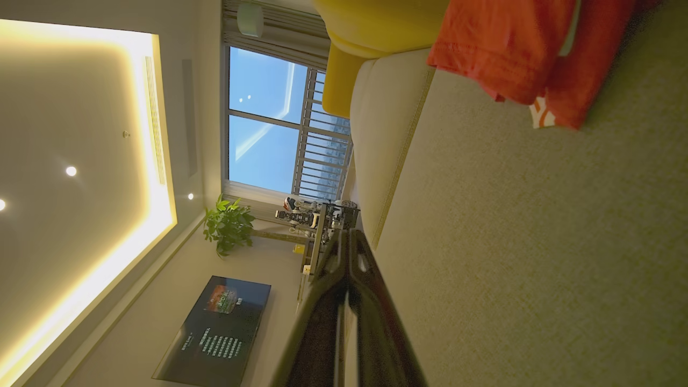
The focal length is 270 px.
Point (620, 371) has a depth from the camera of 0.1 m.
In the depth comparison of point (297, 29) and point (126, 203), the closer one is point (126, 203).
The vector from point (297, 29) to point (207, 373) has a length of 3.8 m.
The straight-line distance between point (479, 140) and point (126, 203) is 3.3 m.
Of point (207, 373) and point (194, 203), the one with the larger depth is point (194, 203).
The z-distance from the camera to point (479, 140) is 0.2 m.
